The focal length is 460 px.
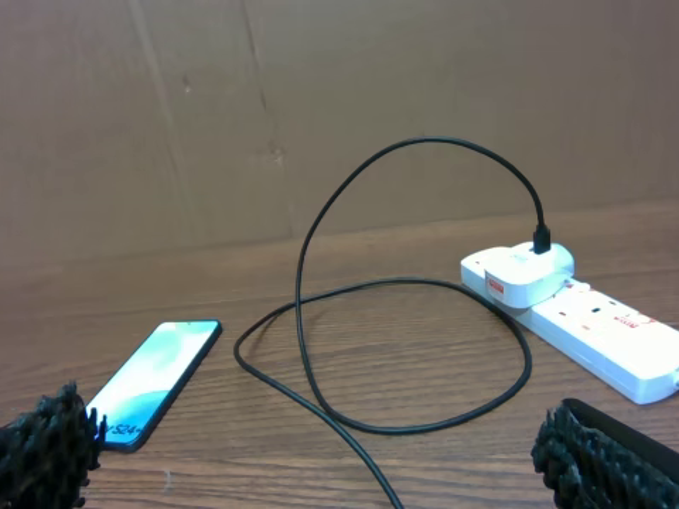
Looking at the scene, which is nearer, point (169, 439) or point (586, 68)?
point (169, 439)

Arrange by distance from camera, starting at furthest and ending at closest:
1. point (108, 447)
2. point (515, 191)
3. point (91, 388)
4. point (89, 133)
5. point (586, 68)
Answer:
point (89, 133), point (515, 191), point (586, 68), point (91, 388), point (108, 447)

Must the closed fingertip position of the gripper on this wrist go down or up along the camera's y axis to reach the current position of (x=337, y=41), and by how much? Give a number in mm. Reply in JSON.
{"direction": "up", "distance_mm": 284}

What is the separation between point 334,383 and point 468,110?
36.5 cm

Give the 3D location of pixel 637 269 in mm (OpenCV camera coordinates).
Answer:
(282, 14, 437)

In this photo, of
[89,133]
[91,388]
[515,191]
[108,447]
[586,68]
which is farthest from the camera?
[89,133]

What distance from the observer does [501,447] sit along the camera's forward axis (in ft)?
0.952

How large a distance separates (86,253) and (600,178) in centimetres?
73.6

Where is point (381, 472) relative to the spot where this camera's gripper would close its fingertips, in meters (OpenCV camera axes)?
(0.026, 0.093, 0.173)

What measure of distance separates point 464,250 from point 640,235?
0.182 m

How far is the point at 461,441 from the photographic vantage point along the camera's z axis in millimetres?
299

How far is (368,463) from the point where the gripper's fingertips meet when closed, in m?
0.199

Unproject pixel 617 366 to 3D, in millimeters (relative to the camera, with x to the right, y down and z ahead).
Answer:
(186, 75, 309)

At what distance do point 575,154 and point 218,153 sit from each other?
449 millimetres

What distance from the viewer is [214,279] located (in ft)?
1.888

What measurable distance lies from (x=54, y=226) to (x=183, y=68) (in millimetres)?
336

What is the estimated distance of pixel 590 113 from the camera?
532 millimetres

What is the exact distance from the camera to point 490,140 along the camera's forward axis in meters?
0.560

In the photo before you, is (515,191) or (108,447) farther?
(515,191)

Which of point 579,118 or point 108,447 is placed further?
point 579,118

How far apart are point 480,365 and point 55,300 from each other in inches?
21.44

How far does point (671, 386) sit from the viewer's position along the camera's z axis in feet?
0.978

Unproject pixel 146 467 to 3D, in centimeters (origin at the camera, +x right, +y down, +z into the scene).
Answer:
(-13.8, 15.2, 32.4)

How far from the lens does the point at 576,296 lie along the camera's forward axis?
1.220 ft

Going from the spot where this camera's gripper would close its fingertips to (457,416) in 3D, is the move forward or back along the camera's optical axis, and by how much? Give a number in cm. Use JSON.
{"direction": "forward", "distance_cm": 22.4}

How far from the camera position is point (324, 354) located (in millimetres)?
406

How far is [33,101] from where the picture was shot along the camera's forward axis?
61.5 cm
